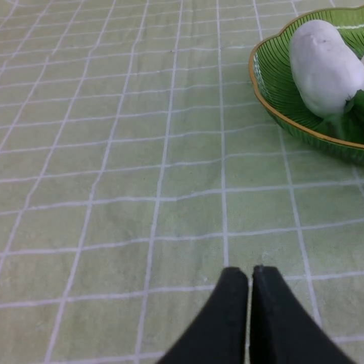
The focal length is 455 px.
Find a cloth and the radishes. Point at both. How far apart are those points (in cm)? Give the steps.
Cloth: pixel (66, 201), depth ≈ 32.7 cm
Radishes: pixel (325, 65), depth ≈ 34.1 cm
Gap across the image ≈ 21.4 cm
Depth gap = 34.1 − 32.7 = 1.4 cm
Distance = √(gap across the image² + depth gap²) = √(21.4² + 1.4²) = 21.4 cm
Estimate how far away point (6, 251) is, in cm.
29.6
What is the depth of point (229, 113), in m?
0.398
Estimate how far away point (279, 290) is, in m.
0.100
